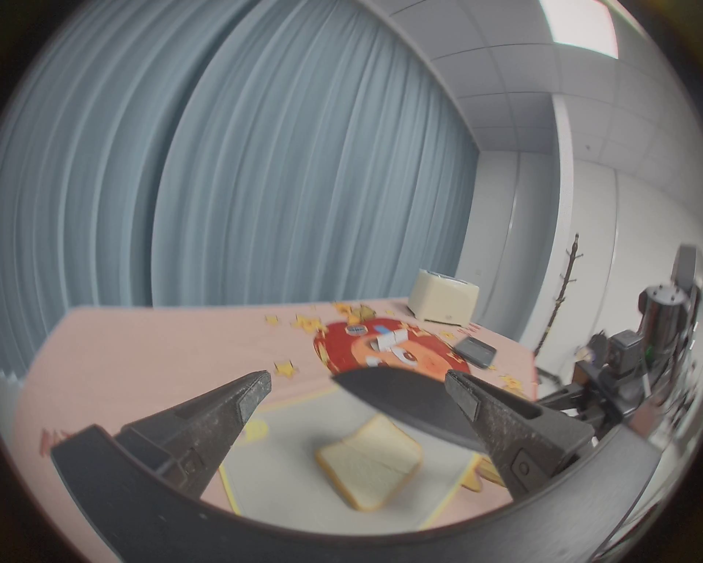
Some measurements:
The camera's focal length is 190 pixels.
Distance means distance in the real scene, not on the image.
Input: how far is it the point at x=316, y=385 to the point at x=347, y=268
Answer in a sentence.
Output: They're about 1005 mm apart.
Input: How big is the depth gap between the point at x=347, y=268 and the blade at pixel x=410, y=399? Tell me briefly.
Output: 974 mm more distance.
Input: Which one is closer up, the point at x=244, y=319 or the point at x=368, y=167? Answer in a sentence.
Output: The point at x=244, y=319 is in front.
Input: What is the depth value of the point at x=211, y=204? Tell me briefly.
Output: Roughly 631 mm from the viewpoint.
